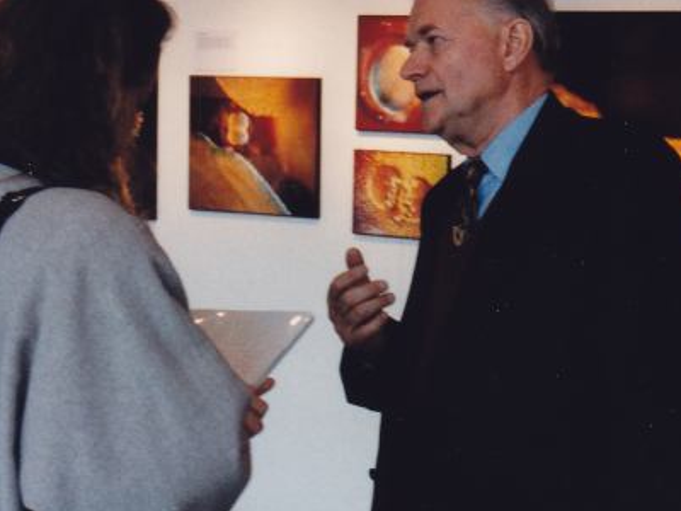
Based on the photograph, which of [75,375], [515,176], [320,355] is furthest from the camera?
[320,355]

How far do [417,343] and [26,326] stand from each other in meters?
0.91

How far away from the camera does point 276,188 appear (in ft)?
23.6

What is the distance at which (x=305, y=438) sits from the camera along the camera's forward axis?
7269 mm

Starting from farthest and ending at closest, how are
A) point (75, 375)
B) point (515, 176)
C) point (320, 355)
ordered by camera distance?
point (320, 355)
point (515, 176)
point (75, 375)

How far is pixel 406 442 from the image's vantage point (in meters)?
2.67

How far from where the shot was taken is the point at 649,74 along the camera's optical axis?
20.0ft

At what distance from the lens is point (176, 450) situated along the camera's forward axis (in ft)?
7.00

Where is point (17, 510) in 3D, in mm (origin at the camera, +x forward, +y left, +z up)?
(2173, 450, -355)

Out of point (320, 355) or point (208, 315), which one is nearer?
point (208, 315)

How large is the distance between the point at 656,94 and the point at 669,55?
6.4 inches

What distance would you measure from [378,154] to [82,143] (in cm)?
464

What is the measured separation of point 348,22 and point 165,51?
3.29 ft

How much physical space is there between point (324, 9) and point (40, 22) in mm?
4784

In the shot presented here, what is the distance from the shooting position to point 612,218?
7.85 feet

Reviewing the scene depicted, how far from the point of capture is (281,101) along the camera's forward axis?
712 centimetres

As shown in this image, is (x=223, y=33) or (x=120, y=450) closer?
(x=120, y=450)

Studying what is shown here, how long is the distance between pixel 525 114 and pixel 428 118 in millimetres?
185

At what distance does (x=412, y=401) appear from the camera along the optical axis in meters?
2.69

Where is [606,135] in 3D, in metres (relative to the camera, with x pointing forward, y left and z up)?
(2.50, -0.43, 0.19)

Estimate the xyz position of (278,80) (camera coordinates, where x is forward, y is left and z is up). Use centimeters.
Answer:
(713, 29, 80)

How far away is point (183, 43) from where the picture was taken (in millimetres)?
7471

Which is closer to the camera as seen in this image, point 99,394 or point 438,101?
point 99,394
